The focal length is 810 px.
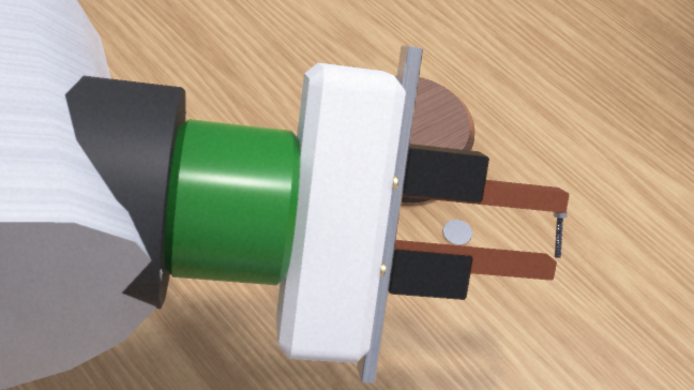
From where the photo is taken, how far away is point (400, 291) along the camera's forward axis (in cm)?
31.9

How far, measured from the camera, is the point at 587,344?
18.39 inches

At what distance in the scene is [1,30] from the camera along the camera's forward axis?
0.899 ft

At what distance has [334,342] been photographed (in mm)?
306

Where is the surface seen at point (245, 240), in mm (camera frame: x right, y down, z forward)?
(-35, 16, 283)

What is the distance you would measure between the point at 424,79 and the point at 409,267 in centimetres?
23.8

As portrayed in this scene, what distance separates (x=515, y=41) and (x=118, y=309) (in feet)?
1.348

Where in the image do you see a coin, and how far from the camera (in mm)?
(457, 233), 503 mm

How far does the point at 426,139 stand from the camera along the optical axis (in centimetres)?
50.1

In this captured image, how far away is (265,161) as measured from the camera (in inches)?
11.27

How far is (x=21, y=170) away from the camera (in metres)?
0.242

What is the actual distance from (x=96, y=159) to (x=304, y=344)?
103 mm

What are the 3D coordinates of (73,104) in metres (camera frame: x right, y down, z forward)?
(-0.091, -0.030, 0.272)

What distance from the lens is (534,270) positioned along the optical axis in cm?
32.5

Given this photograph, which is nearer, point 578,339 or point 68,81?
point 68,81

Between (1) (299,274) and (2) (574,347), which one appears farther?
(2) (574,347)

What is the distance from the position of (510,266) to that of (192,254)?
4.97 inches
